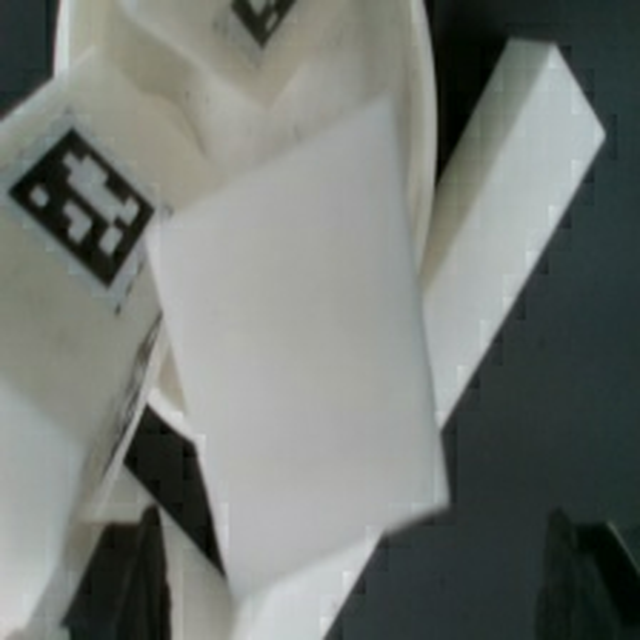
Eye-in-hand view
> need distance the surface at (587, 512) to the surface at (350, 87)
It's about 13.4 cm.
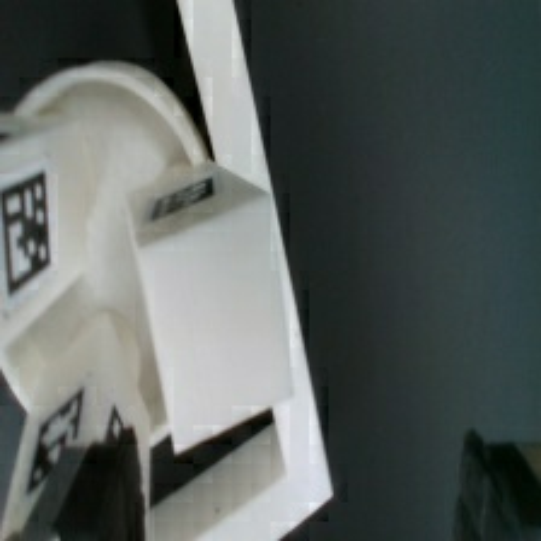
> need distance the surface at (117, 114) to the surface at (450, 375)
It's about 20.8 cm.
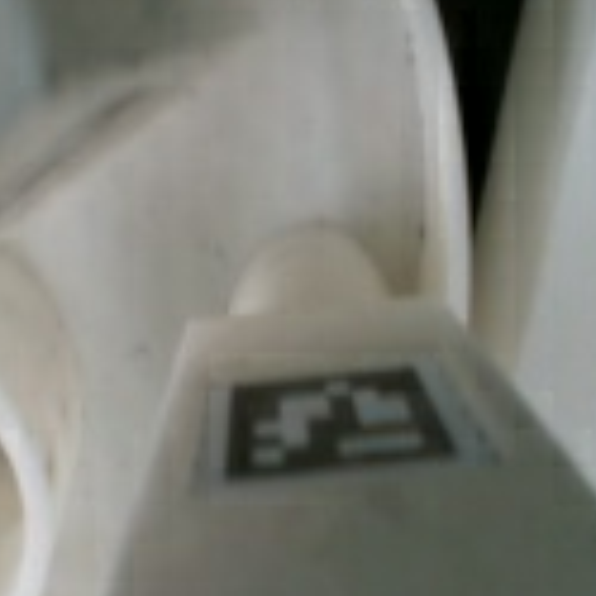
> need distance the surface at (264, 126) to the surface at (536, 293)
It's about 4.6 cm.
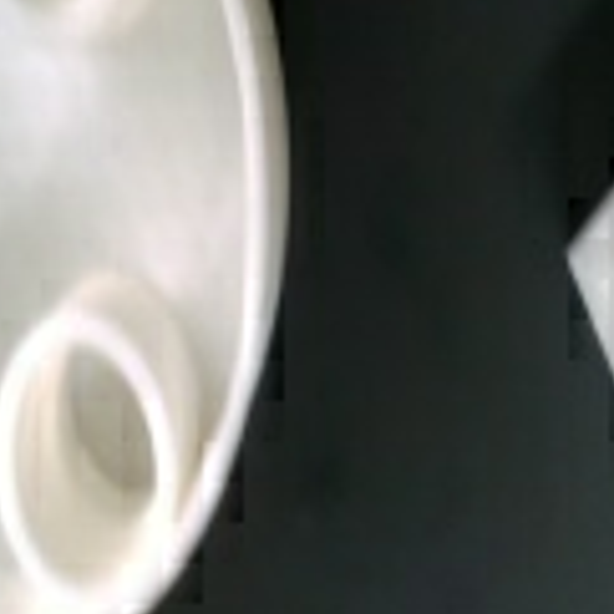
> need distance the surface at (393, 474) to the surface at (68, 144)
It's about 7.6 cm.
